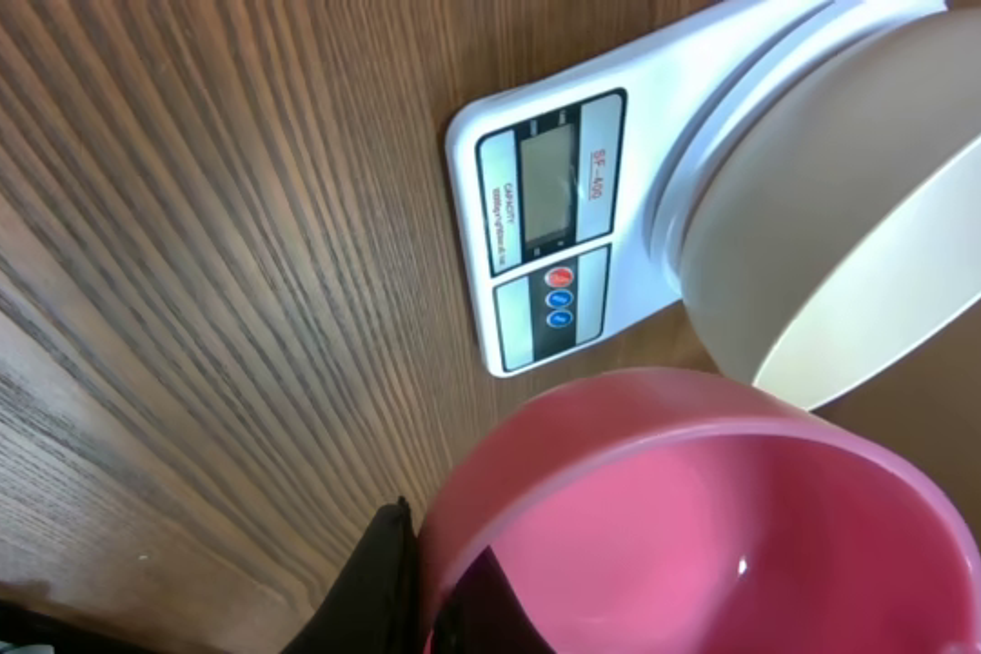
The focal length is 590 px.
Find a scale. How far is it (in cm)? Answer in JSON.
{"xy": [585, 153], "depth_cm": 21.1}
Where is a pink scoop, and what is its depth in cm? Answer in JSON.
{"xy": [703, 525], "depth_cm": 9.8}
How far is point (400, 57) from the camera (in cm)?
17.9
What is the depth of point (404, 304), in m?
0.26
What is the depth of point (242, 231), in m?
0.20
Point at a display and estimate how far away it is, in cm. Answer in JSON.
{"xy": [545, 151], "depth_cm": 20.5}
